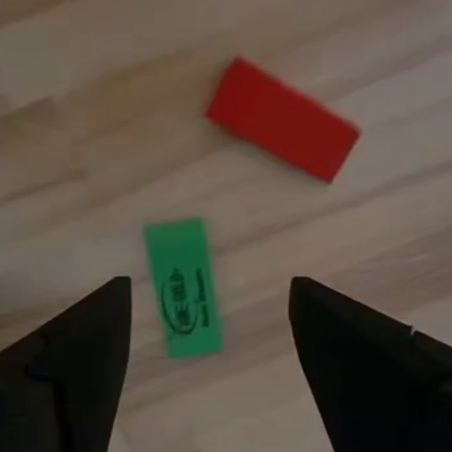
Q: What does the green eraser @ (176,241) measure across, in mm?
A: I'd say 20 mm.
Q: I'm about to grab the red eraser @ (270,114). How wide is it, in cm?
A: 1.9 cm, roughly.
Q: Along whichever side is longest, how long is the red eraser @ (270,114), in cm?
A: That's around 4.8 cm.
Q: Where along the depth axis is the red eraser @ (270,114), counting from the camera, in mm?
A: Roughly 132 mm.
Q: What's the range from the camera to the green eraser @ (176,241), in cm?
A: 14.3 cm from the camera.
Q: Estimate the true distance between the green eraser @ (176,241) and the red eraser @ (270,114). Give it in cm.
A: Estimated: 5.0 cm.
